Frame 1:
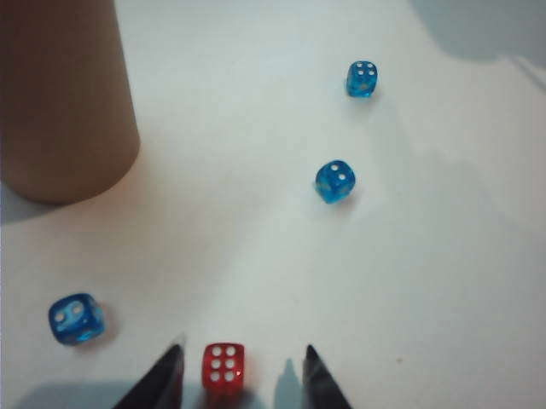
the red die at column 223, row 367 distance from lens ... 0.109 metres
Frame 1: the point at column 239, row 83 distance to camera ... 0.182 metres
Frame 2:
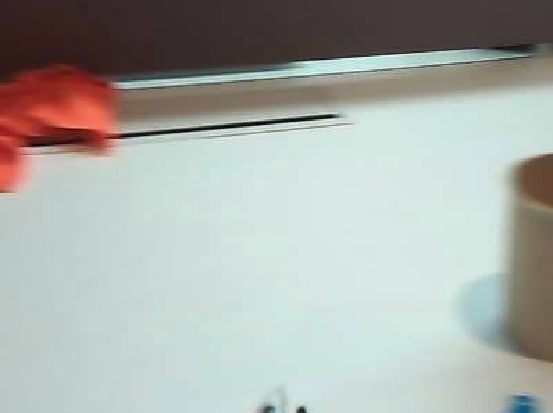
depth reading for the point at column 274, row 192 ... 0.496 metres
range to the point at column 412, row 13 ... 0.717 metres
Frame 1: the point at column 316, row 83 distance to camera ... 0.185 metres
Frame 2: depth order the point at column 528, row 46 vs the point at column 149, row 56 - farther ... the point at column 528, row 46
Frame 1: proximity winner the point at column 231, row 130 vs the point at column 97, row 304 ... the point at column 97, row 304
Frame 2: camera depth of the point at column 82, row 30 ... 0.662 metres
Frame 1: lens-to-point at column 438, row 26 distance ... 0.214 metres
